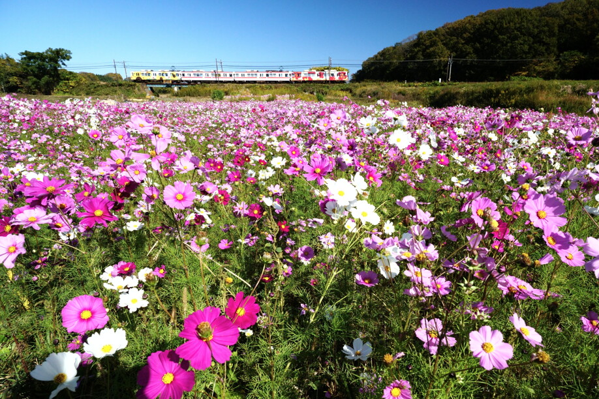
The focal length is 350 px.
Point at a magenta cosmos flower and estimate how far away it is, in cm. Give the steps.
Position in the image: (207, 338)
Endpoints: (190, 364), (222, 315)
Apparent size = √((222 − 190)² + (364 − 315)²) = 59 px
True size ≈ 7.1 cm
Depth = focal length × true size ÷ apparent size = 350 × 7.1 ÷ 59 = 42.1 cm
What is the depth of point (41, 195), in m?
0.47
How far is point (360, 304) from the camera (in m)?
0.50
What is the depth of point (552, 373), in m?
0.47
